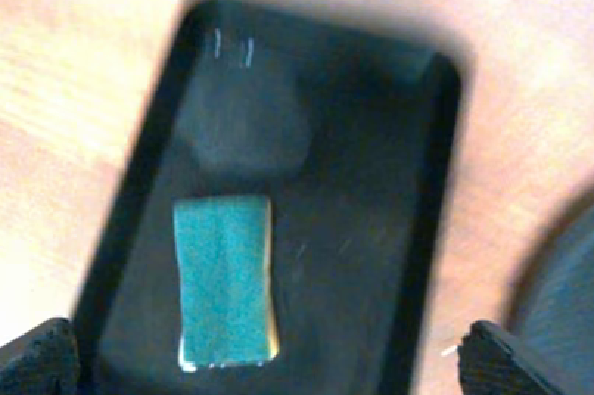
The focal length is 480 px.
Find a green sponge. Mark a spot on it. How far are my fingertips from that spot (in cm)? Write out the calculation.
Where the fingertips would meet: at (264, 346), depth ≈ 9.5 cm
Green sponge: at (223, 277), depth ≈ 28.0 cm
Forward = object depth − fingertip depth = 28.0 − 9.5 = 18.5 cm
Right of the fingertips ≈ -2.6 cm
Down from the fingertips ≈ 2.5 cm
Distance = √(forward² + right² + down²) = √(18.5² + (-2.6)² + 2.5²) = 18.8 cm
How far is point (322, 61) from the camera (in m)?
0.344
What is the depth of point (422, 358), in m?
0.297
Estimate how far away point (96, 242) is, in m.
0.314
